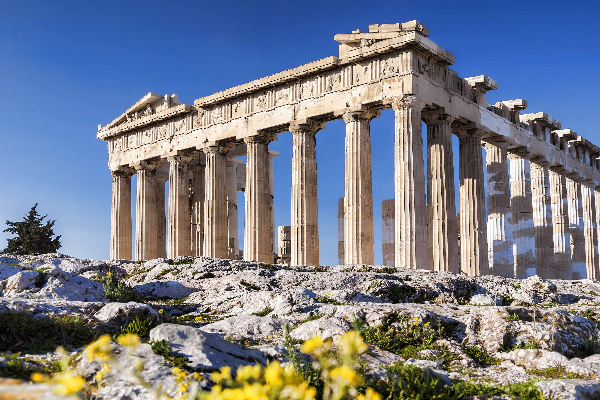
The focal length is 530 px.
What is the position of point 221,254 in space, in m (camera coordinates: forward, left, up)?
(28.03, 4.11, -2.90)

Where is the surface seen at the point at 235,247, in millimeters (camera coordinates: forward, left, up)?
(35378, 4268, -3163)

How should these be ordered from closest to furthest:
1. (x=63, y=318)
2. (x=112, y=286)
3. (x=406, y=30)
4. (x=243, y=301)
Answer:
(x=63, y=318) < (x=243, y=301) < (x=112, y=286) < (x=406, y=30)

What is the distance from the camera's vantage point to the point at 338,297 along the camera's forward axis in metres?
11.1

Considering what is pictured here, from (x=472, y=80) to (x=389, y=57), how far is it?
5.06 metres

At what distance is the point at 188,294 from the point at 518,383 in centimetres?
806

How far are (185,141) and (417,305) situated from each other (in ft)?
76.5

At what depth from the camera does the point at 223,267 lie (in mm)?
15622

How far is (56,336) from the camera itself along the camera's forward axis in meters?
6.50

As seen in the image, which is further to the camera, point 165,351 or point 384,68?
point 384,68

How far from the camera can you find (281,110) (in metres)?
25.6

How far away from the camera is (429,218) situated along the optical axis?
75.2ft

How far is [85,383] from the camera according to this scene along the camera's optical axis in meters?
4.43

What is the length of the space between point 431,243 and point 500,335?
50.6 feet

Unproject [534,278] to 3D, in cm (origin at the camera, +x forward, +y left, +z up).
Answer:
(1600, -734, -244)

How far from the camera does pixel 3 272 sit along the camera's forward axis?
11534 mm

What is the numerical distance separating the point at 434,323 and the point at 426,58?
1639 cm

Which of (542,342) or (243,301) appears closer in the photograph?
(542,342)

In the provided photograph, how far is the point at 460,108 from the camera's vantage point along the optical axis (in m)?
23.7

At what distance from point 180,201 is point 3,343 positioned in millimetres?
24550

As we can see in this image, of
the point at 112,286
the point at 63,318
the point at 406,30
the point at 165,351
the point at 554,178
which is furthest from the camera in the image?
the point at 554,178

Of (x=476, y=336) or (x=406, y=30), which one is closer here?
(x=476, y=336)

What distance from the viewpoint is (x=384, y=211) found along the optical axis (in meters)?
32.0
